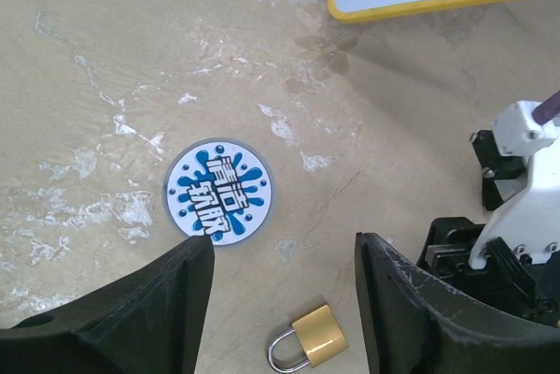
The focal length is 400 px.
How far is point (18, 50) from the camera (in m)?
0.27
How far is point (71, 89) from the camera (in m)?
0.28
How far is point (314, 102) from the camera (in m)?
0.32
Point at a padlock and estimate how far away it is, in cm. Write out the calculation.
Position in the image: (315, 329)
Opposite edges: (270, 363), (338, 325)
Size in pixels = √((338 − 270)² + (363 − 325)²) = 78 px
True size ≈ 5.7 cm
Depth = focal length × true size ÷ size in pixels = 400 × 5.7 ÷ 78 = 29.2 cm
